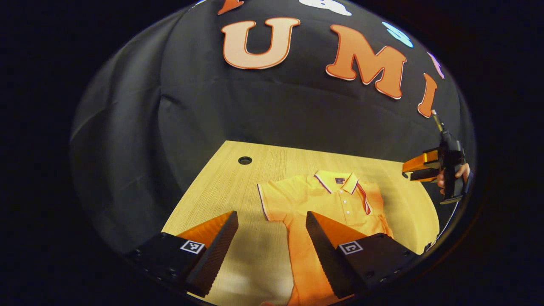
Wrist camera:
> Check whether the distance from the camera to the wooden tabletop near (221, 191) exceeds 0.8 metres.
A. Yes
B. No
B
> Can you tell if the point at (340, 228) is closer to the camera than the point at (264, 72)?
A. Yes
B. No
A
> Is the point at (292, 168) more distant from the camera than 0.98 metres?
A. Yes
B. No
B
> Which is the closer of the two, the point at (210, 77) or the point at (237, 244)?
A. the point at (237, 244)
B. the point at (210, 77)
A
> I need the actual distance from the wooden tabletop near (221, 191) to the point at (207, 164), not the on-screen one.
A. 0.057 metres
B. 0.034 metres
C. 0.168 metres
D. 0.098 metres
C
